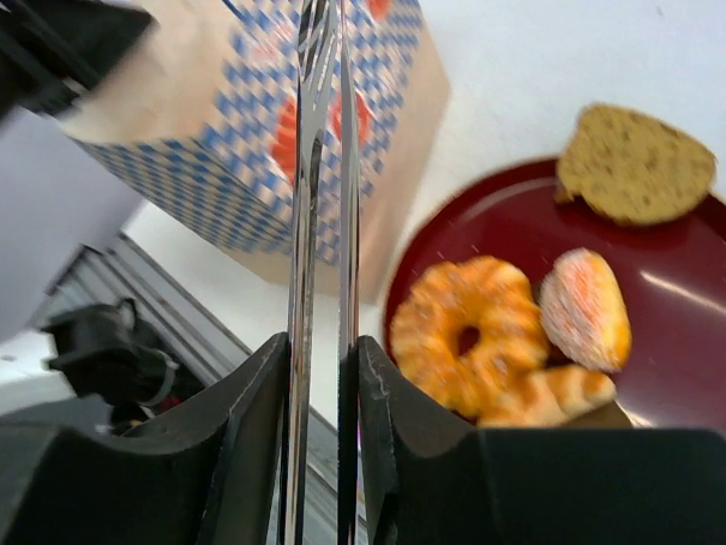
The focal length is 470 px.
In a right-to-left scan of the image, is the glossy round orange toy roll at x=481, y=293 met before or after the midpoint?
before
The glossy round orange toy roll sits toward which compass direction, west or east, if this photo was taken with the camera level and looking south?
west
